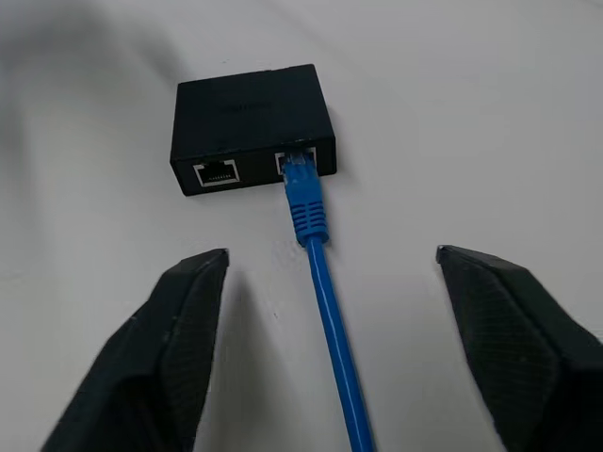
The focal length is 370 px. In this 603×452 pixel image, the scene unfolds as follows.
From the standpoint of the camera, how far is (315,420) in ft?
0.31

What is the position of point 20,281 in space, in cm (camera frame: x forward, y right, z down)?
(12.3, -9.3, 1.9)

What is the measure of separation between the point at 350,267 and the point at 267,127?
5.7 centimetres

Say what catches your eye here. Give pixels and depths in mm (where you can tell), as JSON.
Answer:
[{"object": "blue Ethernet cable", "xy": [325, 312]}, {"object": "small black box", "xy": [252, 125], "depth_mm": 133}]

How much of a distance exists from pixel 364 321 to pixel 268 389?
33 mm

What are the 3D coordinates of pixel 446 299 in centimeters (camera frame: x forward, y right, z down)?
(10.9, 4.4, 2.2)

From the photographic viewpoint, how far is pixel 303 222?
0.12 metres

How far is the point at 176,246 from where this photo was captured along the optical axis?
128mm

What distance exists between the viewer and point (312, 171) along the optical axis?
128 mm

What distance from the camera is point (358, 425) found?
0.296 ft

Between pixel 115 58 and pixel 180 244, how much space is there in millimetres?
132

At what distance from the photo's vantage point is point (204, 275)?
0.08 metres

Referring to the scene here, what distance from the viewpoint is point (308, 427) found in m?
0.10

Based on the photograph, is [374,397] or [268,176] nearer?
[374,397]

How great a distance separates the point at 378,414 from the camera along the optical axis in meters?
0.10

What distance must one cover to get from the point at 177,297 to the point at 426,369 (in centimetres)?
6.9

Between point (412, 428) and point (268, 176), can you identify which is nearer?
point (412, 428)
